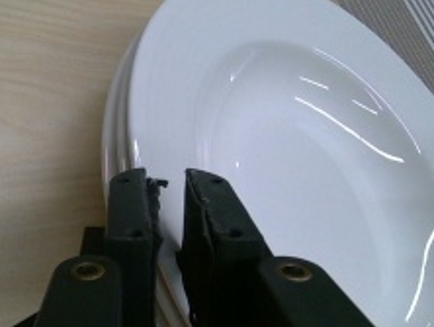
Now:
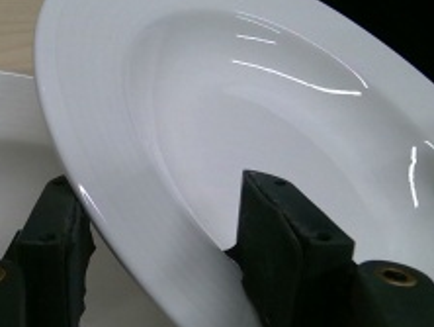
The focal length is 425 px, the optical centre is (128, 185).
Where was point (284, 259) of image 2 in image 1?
on the gripper
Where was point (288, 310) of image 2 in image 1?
on the gripper
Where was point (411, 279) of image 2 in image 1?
on the gripper
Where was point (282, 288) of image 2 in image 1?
on the gripper
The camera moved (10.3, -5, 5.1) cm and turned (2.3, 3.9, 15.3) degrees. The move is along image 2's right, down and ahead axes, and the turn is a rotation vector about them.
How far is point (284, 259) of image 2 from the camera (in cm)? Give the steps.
In image 1: it moves with the camera, so can't triangulate
Estimated depth ≈ 7.7 cm
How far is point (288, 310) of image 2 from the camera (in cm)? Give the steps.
In image 1: it moves with the camera, so can't triangulate
Estimated depth ≈ 7.6 cm
